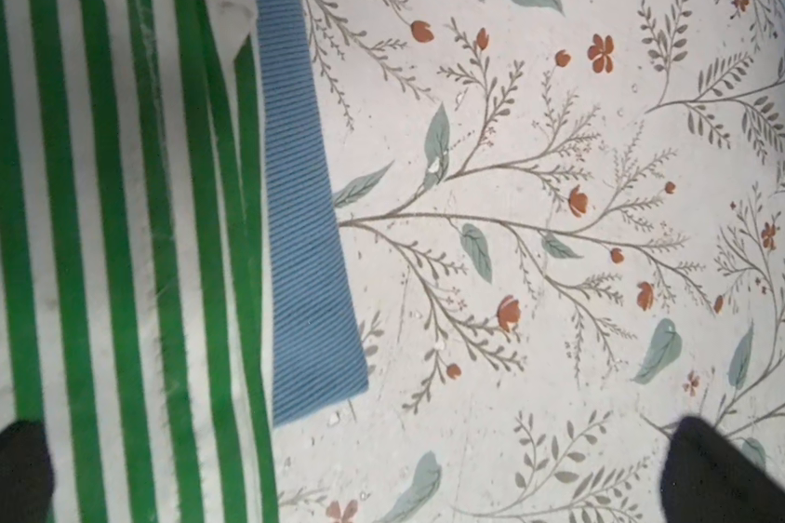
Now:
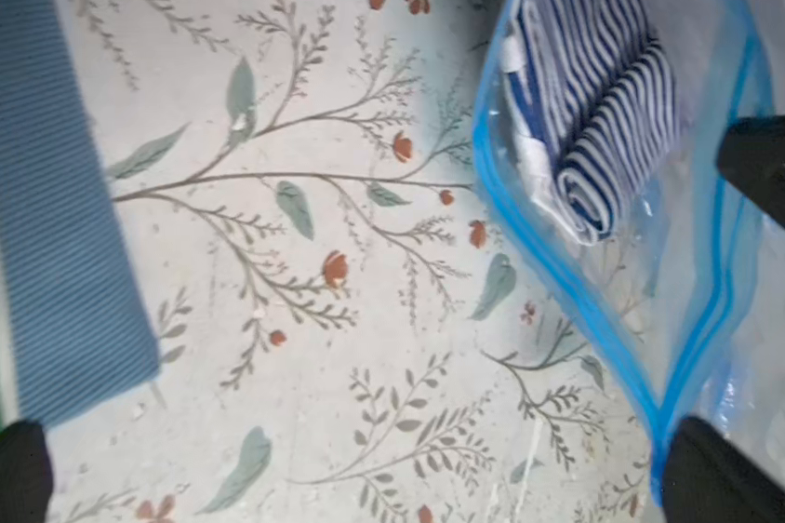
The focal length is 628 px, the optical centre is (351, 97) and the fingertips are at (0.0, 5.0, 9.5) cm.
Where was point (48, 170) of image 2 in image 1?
[299, 200]
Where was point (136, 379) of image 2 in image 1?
[351, 391]
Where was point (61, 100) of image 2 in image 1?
[310, 140]
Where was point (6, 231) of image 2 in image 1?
[274, 250]
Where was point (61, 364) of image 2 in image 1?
[299, 368]
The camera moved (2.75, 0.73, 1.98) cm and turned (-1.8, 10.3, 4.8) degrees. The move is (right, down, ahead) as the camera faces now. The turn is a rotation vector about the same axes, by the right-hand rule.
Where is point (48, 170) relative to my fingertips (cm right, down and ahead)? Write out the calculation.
In image 1: (299, 200)
Lens distortion: small
Without the rotation = (299, 200) rotated by (1.8, -10.3, -4.8) degrees = (191, 192)
Parallax in x = 191 - 48 = 143 px
Pixels from centre = 191 - 351 = -160 px
Depth = (focal length * move right - pixels from centre * move ahead) / parallax = (628 * 2.75 - (-160) * 1.98) / 143 = (1727 - (-316.8)) / 143 = 2043.8 / 143 = 14.3 cm
Right of the camera = (x - centre x) * depth / focal length = (48 - 351) * 14.3 / 628 = -6.9 cm
Down from the camera = (y - centre y) * depth / focal length = (170 - 97) * 14.3 / 628 = 1.7 cm
Offset = (right, down, depth) - fingertips = (-6.9, 1.7, 14.3) - (0.0, 5.0, 9.5) = (-6.9, -3.3, 4.8) cm
Between the fingers? no
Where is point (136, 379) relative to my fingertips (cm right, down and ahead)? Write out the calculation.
In image 1: (351, 391)
Lens distortion: small
Without the rotation = (351, 391) rotated by (1.8, -10.3, -4.8) degrees = (262, 375)
Parallax in x = 262 - 136 = 126 px
Pixels from centre = 262 - 351 = -89 px
Depth = (focal length * move right - pixels from centre * move ahead) / parallax = (628 * 2.75 - (-89) * 1.98) / 126 = (1727 - (-176.22)) / 126 = 1903.22 / 126 = 15.1 cm
Right of the camera ≈ -5.2 cm
Down from the camera ≈ 6.4 cm
Offset = (right, down, depth) - fingertips = (-5.2, 6.4, 15.1) - (0.0, 5.0, 9.5) = (-5.2, 1.4, 5.6) cm
Between the fingers? no
